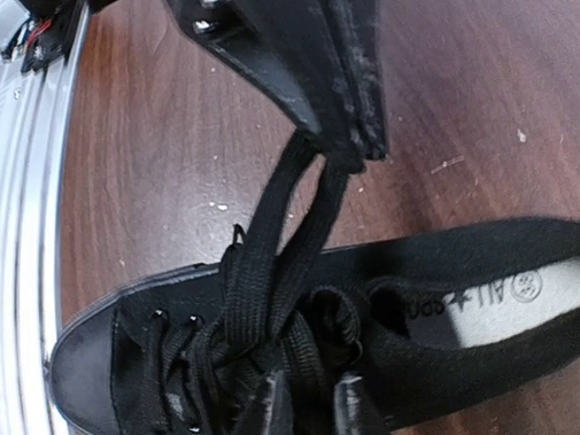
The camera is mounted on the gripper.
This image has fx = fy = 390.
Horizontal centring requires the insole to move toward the left.
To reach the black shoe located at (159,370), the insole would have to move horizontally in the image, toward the left.
